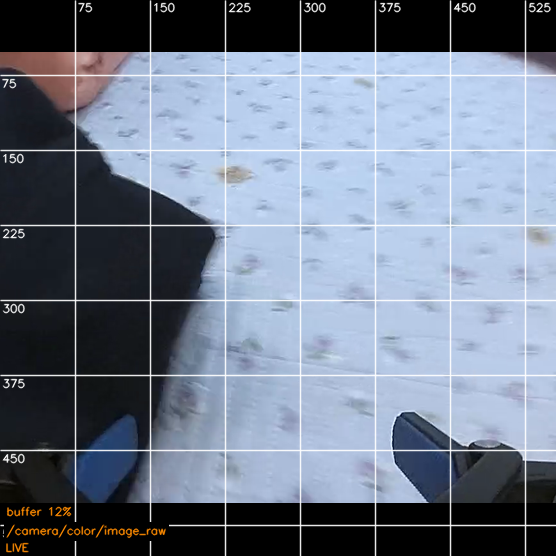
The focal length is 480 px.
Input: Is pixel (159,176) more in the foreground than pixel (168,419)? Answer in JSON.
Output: {"result": false}
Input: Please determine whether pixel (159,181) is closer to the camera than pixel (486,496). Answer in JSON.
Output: {"result": false}
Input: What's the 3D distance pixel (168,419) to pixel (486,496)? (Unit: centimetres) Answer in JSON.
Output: {"result_cm": 16.0}
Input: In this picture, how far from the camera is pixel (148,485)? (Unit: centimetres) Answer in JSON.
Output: {"result_cm": 18.1}
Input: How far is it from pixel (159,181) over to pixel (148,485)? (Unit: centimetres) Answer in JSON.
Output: {"result_cm": 19.5}
